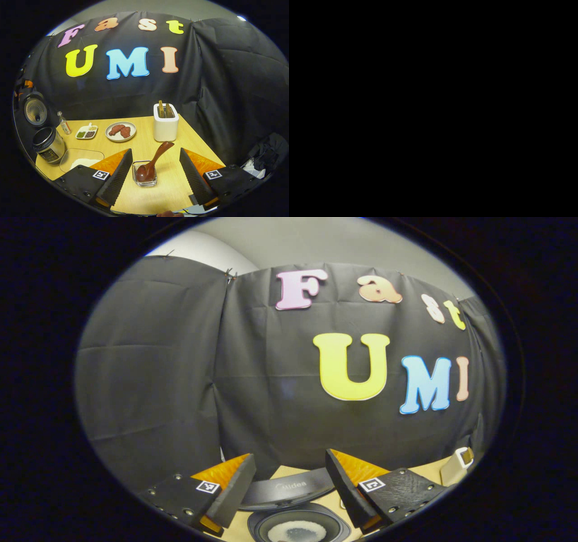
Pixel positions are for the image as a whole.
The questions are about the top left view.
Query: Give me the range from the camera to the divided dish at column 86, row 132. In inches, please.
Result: Approximately 22.3 in.
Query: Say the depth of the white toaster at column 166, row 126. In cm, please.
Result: It's 42.9 cm away.
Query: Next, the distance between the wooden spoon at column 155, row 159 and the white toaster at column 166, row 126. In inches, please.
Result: Estimated: 8.1 in.
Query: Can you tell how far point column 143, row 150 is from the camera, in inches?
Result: It's about 17.1 in away.
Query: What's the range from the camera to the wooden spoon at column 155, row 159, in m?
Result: Close to 0.252 m.
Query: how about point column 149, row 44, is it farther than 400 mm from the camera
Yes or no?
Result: yes
